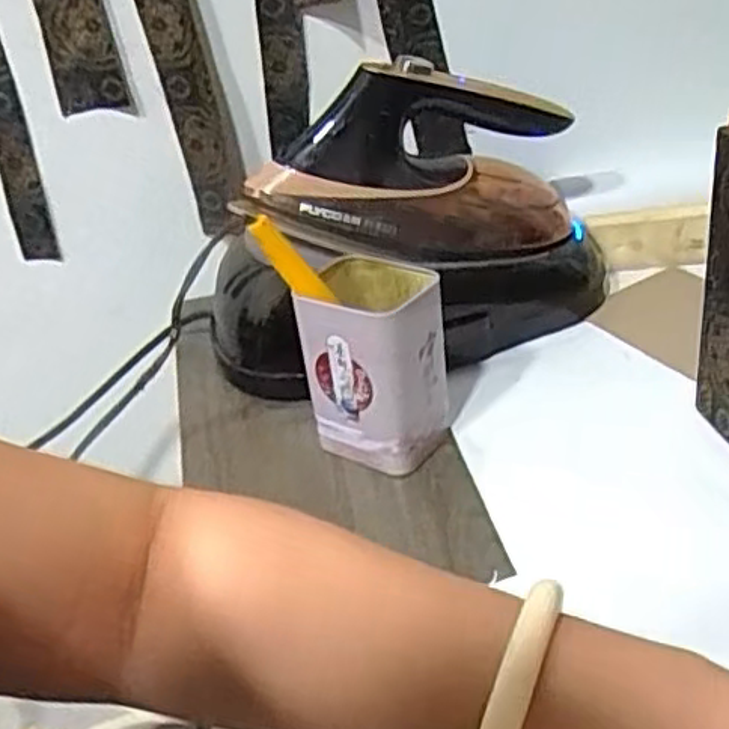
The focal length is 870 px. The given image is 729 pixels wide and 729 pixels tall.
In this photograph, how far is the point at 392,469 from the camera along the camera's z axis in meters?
0.532

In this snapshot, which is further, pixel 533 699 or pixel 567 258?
pixel 567 258

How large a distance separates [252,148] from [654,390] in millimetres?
342

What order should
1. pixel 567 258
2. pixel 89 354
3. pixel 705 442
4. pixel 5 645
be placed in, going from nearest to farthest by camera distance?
pixel 5 645 < pixel 705 442 < pixel 567 258 < pixel 89 354

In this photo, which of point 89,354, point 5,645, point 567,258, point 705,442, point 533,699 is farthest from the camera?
point 89,354

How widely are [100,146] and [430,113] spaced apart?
0.248m

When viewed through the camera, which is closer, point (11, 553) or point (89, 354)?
point (11, 553)

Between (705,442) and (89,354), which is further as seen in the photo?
(89,354)

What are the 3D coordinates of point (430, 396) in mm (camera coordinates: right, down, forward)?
(41, 18, 528)

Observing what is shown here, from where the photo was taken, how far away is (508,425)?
1.843 ft

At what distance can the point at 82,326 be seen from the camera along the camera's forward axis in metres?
0.720

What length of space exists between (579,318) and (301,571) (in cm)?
37.1

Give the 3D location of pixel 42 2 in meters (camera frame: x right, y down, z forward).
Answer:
(-0.213, -0.245, 0.593)

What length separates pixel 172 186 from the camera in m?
0.674

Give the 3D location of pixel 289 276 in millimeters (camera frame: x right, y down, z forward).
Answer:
(-39, -51, 488)

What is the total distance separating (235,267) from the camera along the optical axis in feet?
2.071

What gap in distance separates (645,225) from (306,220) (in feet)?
0.920

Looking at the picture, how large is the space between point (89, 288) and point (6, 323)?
6.6 cm

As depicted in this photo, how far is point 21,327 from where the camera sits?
2.341 ft

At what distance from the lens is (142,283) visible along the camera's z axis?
28.13 inches

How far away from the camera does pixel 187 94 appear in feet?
2.077

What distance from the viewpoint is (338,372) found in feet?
1.676

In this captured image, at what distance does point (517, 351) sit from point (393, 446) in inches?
5.42
